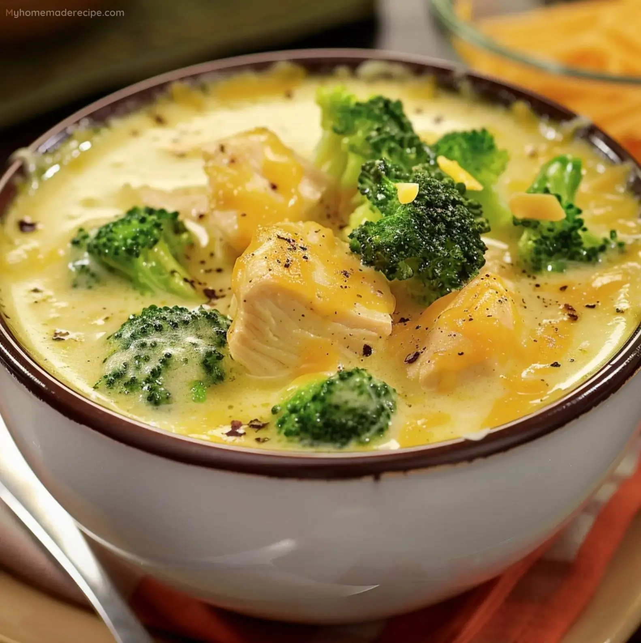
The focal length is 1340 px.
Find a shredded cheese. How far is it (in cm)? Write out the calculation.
Pixel: (536, 207)
Opposite edges: (509, 202), (564, 211)
Apparent size = sqrt((564 - 509)^2 + (211 - 202)^2) = 56 px
Physical size ≈ 1.3 cm
Depth = focal length * physical size / apparent size = 1340 * 1.3 / 56 = 31.1 cm
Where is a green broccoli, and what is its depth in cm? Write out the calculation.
Pixel: (422, 234)
Opposite edges: (364, 194), (479, 269)
Apparent size = sqrt((479 - 364)^2 + (269 - 194)^2) = 137 px
Physical size ≈ 2.9 cm
Depth = focal length * physical size / apparent size = 1340 * 2.9 / 137 = 28.4 cm
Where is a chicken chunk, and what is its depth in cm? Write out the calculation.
Pixel: (304, 302)
Opposite edges: (236, 310), (390, 293)
Apparent size = sqrt((390 - 236)^2 + (310 - 293)^2) = 155 px
Physical size ≈ 3.2 cm
Depth = focal length * physical size / apparent size = 1340 * 3.2 / 155 = 27.7 cm
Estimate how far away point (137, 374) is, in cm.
27.6
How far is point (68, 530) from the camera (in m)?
0.314
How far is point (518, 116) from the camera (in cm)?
37.1
